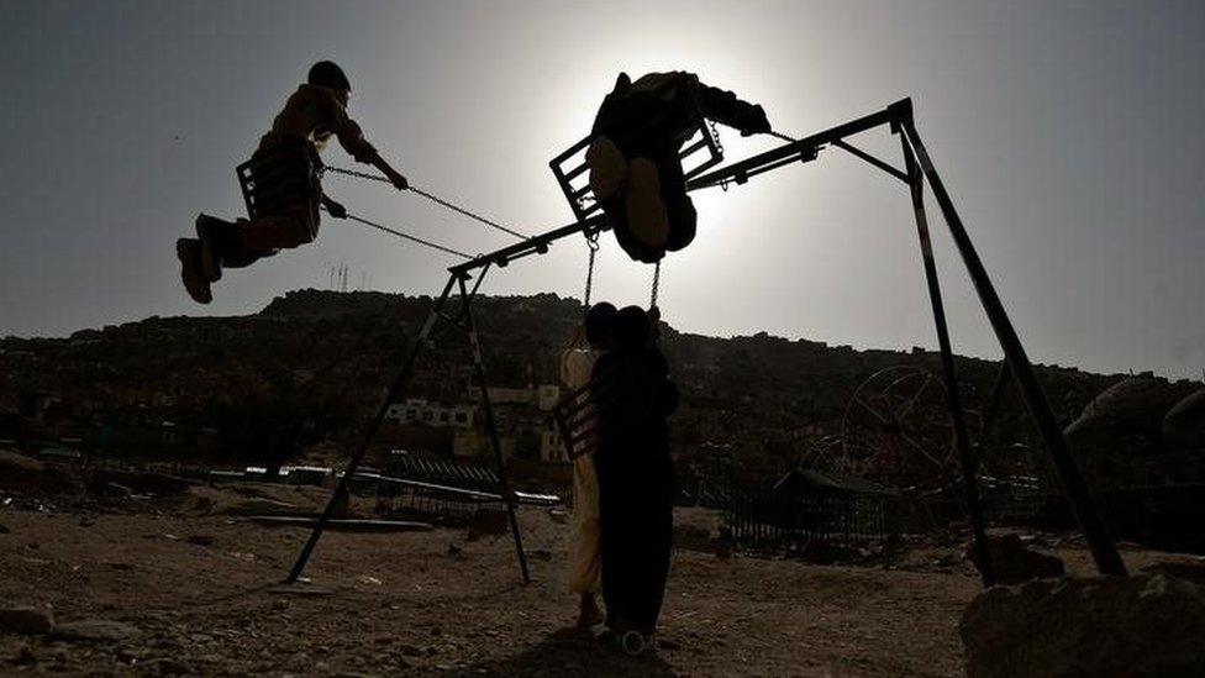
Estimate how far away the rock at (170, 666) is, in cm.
282.0
